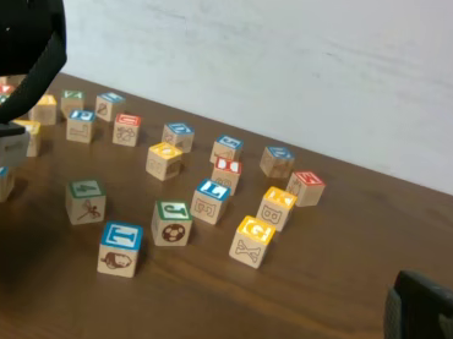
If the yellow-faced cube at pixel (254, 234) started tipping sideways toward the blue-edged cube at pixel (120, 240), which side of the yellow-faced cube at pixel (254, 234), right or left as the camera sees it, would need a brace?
Left.
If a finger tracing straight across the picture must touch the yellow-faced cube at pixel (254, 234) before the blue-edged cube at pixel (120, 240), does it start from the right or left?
Right.
